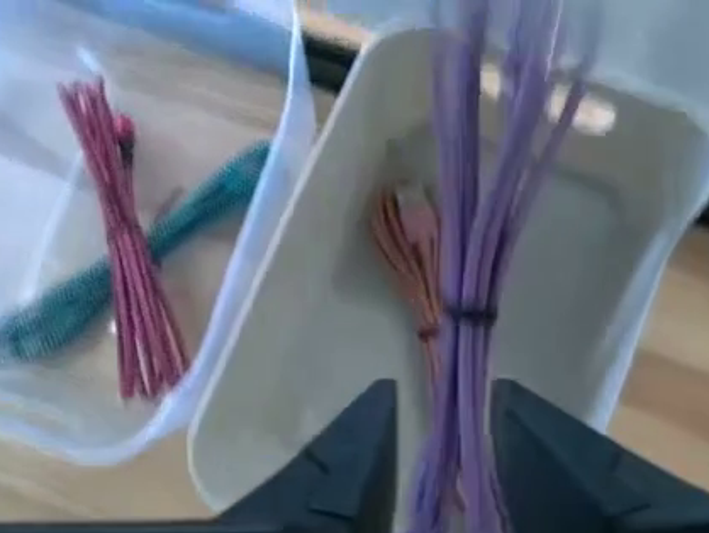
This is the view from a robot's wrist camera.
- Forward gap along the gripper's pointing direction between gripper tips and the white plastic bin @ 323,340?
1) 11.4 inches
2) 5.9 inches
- 2
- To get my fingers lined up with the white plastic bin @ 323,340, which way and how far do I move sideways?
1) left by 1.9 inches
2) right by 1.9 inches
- 1
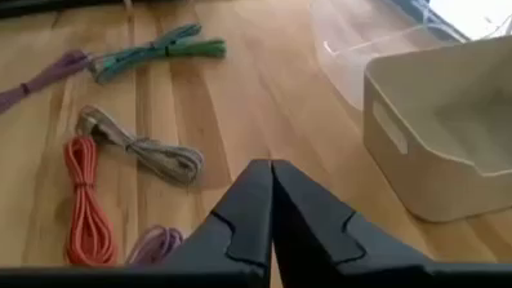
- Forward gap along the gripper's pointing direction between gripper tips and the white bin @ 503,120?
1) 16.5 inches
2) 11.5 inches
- 2
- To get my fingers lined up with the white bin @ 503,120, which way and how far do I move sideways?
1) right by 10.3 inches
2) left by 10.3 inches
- 1
